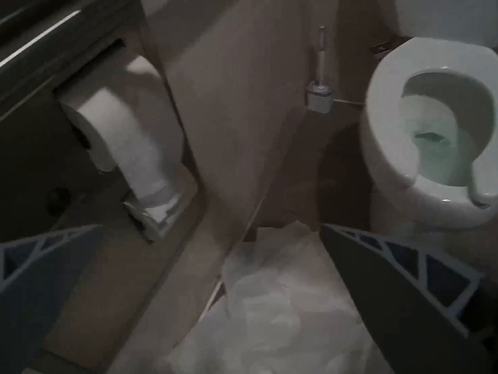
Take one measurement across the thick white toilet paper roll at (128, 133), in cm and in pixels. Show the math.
True size ≈ 12.8 cm
Opposite edges: (90, 155), (173, 109)
Size in the image = sqrt((173 - 90)^2 + (155 - 109)^2) = 95 px
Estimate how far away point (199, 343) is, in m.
0.782
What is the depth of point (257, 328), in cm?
77.3
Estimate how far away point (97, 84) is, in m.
0.386
